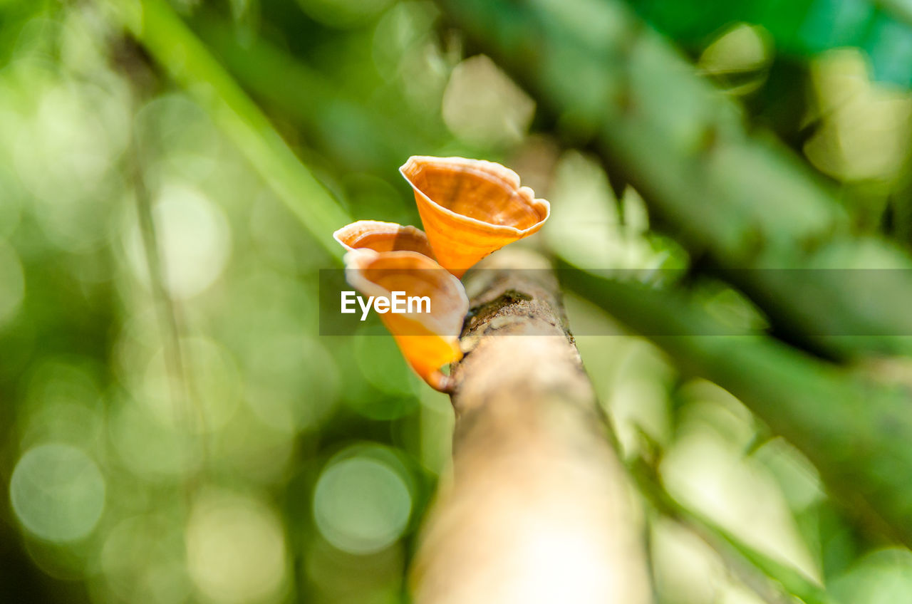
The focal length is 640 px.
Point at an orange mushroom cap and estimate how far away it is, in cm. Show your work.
Location: (471, 207)
Edges: (400, 171), (538, 229)
Size in the image = sqrt((538 - 400)**2 + (229 - 171)**2) = 150 px
Actual size ~ 3.8 cm
Distance from the camera = focal length * actual size / size in the image = 640 * 3.8 / 150 = 16.2 cm
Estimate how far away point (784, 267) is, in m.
0.237
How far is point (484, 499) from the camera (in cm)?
8.6
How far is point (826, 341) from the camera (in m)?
0.240
